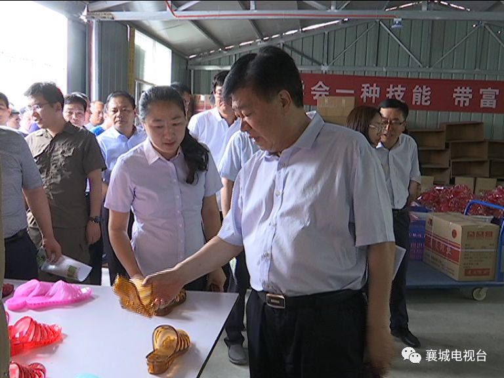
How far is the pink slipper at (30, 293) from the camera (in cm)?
140.3
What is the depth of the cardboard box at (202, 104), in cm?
718.4
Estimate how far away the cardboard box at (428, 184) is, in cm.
762.1
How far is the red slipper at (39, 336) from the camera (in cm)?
111.2
